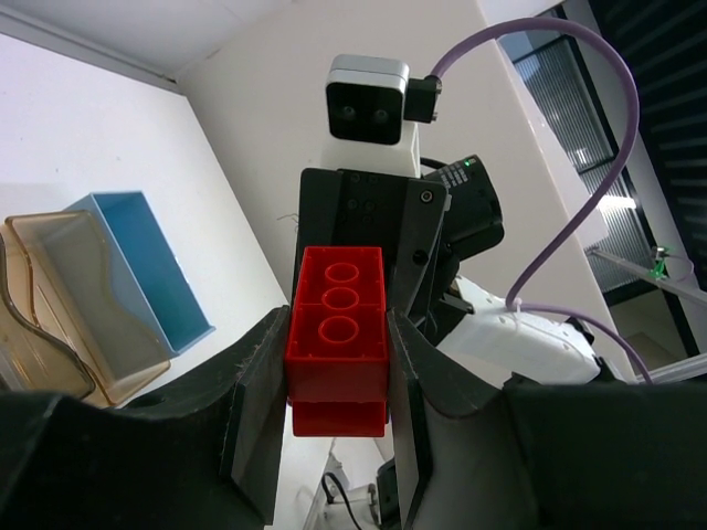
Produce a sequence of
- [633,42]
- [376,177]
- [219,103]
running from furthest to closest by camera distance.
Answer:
[633,42] → [219,103] → [376,177]

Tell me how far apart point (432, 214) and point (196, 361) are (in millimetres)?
417

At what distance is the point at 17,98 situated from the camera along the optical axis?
0.444 m

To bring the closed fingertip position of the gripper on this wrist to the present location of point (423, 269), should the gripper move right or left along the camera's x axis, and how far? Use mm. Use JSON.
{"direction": "right", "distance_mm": 40}

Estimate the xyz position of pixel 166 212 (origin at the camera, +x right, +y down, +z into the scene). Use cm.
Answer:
(-26.8, -7.4, 60.4)

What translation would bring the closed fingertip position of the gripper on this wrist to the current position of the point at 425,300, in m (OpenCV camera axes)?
(0.046, 0.002, 0.098)

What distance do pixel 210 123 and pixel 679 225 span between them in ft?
11.646

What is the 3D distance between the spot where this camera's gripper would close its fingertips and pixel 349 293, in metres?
0.011

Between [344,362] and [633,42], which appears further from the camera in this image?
[633,42]

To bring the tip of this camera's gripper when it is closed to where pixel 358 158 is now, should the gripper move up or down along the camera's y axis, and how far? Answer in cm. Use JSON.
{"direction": "up", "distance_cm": 8.1}

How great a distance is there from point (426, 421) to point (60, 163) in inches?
20.93

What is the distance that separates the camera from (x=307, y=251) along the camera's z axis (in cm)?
17.6

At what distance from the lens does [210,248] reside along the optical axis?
2.208ft

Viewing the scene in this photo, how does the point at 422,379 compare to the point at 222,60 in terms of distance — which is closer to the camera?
the point at 422,379

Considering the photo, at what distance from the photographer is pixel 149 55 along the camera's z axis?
75.4cm

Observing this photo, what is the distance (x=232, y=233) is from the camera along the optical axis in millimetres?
761

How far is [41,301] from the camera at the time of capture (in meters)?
0.375

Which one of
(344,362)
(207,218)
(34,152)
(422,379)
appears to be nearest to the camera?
(422,379)

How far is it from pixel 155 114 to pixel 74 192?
275mm

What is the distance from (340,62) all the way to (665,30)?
3410mm

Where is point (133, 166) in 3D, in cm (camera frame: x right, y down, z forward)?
(-30.2, -13.3, 57.7)

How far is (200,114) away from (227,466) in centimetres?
92.0

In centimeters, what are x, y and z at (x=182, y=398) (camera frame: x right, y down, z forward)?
(-3.0, 2.3, 7.5)

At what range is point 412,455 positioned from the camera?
3.10 inches

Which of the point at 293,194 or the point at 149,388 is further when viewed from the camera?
the point at 293,194

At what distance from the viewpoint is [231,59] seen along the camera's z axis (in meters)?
0.845

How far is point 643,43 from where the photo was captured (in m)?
2.899
